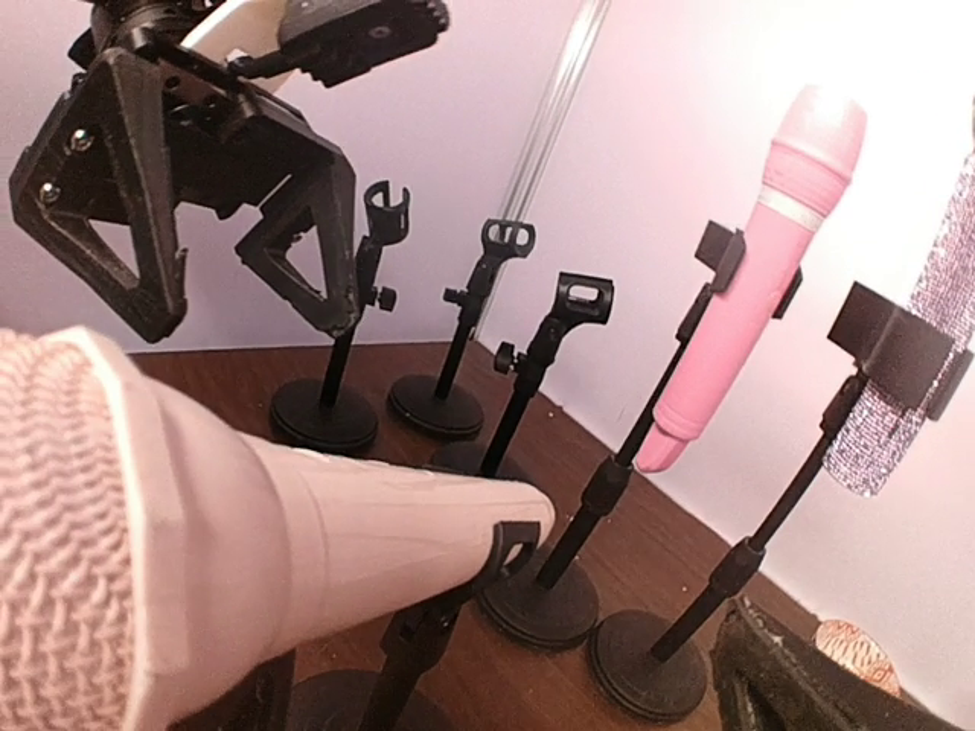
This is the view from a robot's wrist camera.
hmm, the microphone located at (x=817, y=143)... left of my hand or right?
right

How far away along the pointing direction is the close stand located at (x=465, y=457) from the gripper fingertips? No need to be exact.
37 centimeters

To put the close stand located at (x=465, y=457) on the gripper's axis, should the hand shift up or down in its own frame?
down

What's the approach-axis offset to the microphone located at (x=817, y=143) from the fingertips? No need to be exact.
15 centimeters

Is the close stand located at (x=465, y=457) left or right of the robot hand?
left

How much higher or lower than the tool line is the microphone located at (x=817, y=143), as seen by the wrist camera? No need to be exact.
up 10 centimeters

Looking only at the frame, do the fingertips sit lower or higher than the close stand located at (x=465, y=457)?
lower

